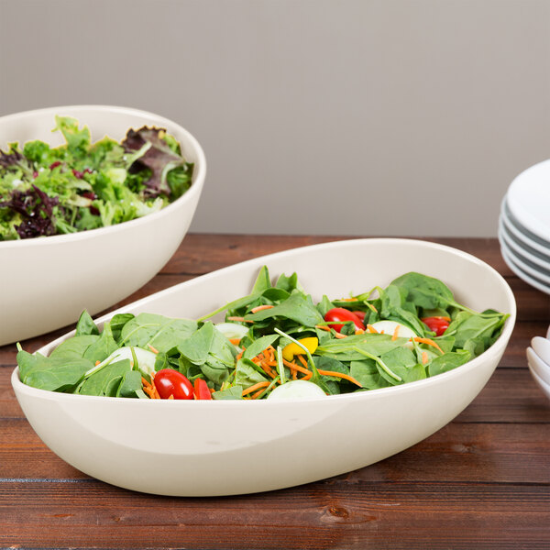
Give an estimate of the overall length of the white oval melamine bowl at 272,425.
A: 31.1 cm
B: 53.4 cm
A
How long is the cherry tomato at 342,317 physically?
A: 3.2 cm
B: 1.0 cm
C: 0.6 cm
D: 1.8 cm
A
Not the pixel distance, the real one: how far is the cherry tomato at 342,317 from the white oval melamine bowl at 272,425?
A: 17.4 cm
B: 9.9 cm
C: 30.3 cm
A
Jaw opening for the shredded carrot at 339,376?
0.3 cm
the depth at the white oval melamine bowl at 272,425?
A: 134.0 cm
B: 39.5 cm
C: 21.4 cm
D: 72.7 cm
D
